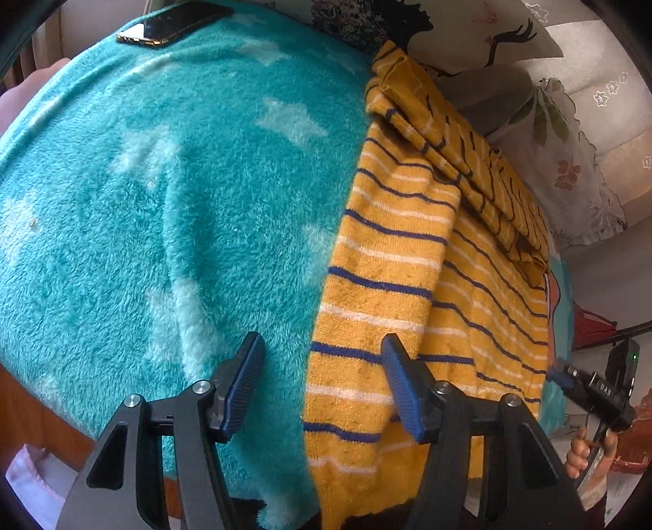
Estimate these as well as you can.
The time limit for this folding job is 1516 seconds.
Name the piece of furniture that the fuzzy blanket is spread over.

Bed

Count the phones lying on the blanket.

One

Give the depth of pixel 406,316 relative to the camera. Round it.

Depth: 13 cm.

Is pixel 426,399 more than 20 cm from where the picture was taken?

No

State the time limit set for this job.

1516 seconds

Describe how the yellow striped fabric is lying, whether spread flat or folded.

It is loosely folded over on itself.

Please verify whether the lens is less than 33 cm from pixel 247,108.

Yes

